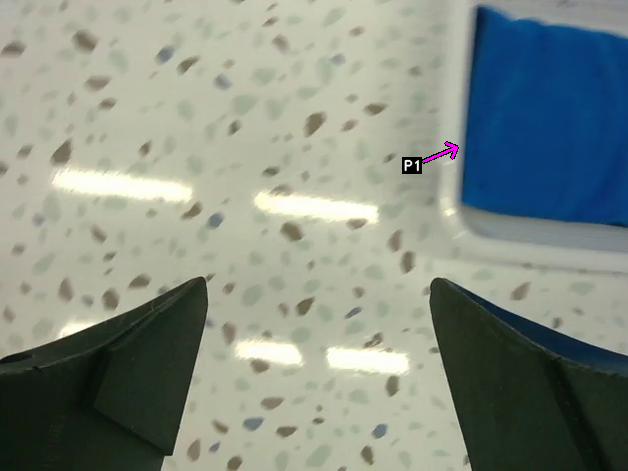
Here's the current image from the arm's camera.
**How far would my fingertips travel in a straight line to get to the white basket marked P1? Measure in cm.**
16.4

